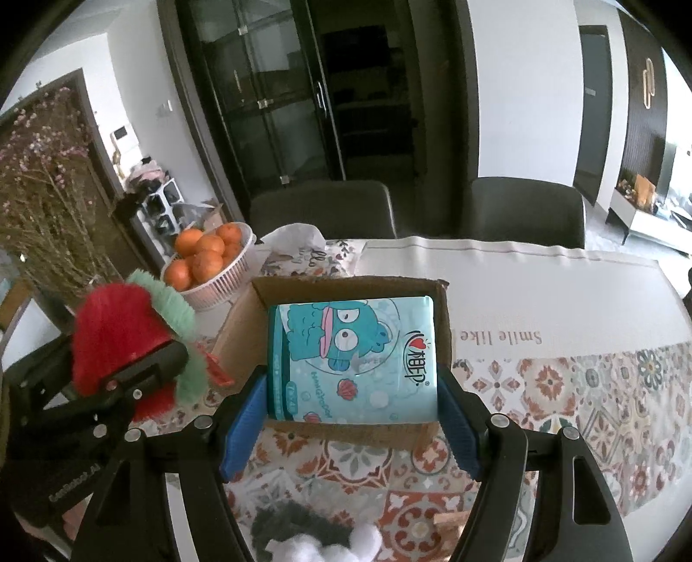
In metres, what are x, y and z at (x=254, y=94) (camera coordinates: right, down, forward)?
(-0.528, -1.129, 1.096)

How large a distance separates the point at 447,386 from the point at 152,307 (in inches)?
5.41

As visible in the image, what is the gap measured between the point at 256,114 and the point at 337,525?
67.22 inches

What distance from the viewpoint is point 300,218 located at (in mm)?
623

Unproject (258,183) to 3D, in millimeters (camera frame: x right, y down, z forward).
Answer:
(-588, -738, 1542)

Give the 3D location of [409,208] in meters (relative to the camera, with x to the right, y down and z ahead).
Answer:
(0.381, -0.571, 1.604)

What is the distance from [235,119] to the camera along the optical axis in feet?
4.006

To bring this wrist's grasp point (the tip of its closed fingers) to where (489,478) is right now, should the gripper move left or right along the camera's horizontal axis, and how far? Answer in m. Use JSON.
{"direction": "right", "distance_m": 0.035}

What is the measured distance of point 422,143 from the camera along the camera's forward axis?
128.2cm

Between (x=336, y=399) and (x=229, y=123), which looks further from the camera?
(x=229, y=123)

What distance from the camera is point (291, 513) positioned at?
0.233 m

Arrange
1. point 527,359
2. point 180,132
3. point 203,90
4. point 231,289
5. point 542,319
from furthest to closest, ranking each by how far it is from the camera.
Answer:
point 180,132 > point 203,90 > point 231,289 > point 542,319 > point 527,359

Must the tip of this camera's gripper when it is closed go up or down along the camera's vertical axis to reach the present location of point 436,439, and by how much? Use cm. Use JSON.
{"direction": "down", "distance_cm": 14.2}

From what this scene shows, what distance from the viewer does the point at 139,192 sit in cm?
124.6

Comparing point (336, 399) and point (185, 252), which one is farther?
point (185, 252)

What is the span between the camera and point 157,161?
132.2 centimetres

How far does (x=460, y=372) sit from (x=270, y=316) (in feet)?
1.045

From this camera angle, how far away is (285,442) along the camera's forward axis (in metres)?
0.319

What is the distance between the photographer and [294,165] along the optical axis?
141.5 cm

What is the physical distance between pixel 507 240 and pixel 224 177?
164.5 cm

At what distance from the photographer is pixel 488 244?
0.520 metres

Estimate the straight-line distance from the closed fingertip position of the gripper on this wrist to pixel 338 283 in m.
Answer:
0.175

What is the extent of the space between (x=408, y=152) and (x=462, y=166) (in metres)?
0.317

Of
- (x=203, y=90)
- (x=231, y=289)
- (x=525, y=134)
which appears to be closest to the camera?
(x=231, y=289)

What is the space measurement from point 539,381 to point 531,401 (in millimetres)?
37

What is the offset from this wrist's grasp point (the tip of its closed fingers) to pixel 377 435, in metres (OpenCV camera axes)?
(0.027, 0.102, 0.112)
